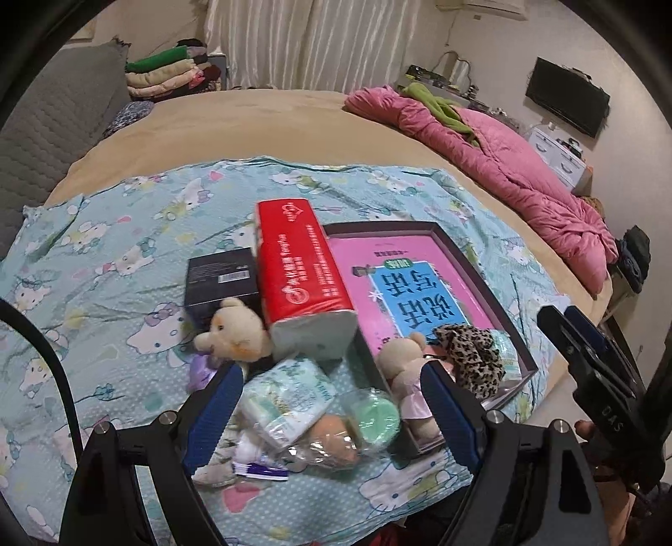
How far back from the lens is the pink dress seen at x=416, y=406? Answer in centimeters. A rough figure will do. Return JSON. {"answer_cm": 20}
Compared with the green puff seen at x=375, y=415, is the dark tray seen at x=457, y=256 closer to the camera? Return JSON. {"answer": false}
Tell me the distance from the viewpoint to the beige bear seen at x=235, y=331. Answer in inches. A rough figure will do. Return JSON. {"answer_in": 8}
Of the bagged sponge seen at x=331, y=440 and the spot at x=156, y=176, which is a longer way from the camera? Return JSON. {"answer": "spot at x=156, y=176"}
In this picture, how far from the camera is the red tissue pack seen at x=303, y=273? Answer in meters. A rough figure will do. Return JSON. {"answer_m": 0.22}
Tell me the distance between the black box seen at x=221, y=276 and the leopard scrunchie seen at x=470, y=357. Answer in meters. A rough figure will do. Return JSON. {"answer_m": 0.27}
